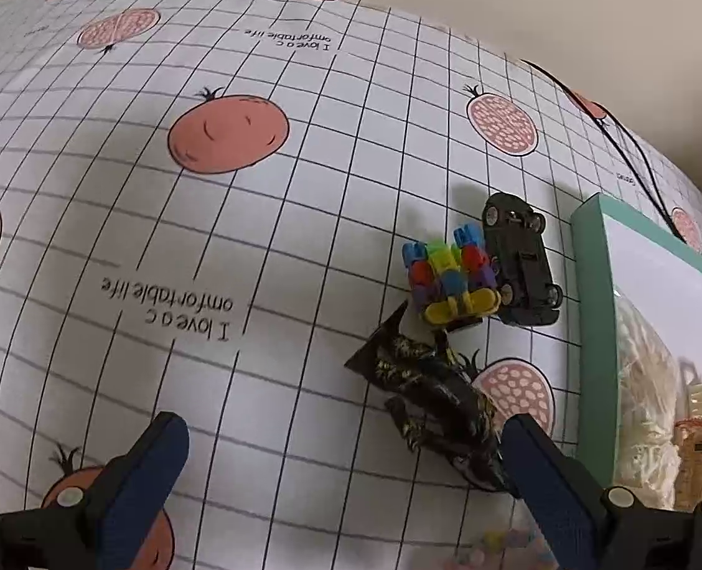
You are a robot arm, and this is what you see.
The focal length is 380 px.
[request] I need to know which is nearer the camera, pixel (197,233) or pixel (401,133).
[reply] Pixel (197,233) is the nearer one.
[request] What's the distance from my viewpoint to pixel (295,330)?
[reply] Roughly 16.5 centimetres.
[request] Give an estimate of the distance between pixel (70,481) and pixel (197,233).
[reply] It comes to 13.2 centimetres.
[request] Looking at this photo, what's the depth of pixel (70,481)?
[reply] 11.6 centimetres or so.
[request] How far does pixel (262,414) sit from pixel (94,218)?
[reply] Looks like 13.0 centimetres.
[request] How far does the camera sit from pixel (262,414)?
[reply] Approximately 14.9 centimetres.
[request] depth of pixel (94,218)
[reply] Estimated at 16.2 centimetres.
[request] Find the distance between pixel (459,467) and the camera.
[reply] Maybe 15.8 centimetres.
